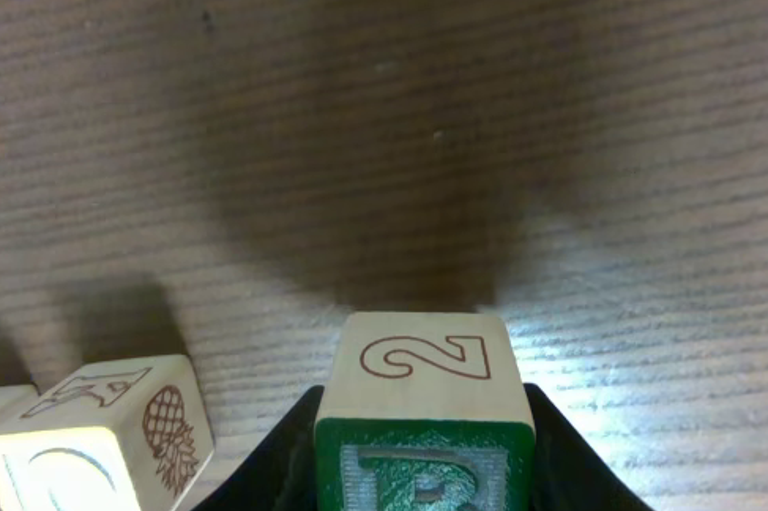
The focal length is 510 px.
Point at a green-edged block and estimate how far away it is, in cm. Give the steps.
Location: (402, 469)
Endpoints: (317, 468), (530, 468)
Apparent span = 530 − 317 = 213 px
Real span ≈ 3.0 cm
Distance from the camera = focal length × real span ÷ apparent span = 510 × 3.0 ÷ 213 = 7.2 cm
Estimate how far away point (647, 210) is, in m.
0.109
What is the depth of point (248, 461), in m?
0.071
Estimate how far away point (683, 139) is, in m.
0.104
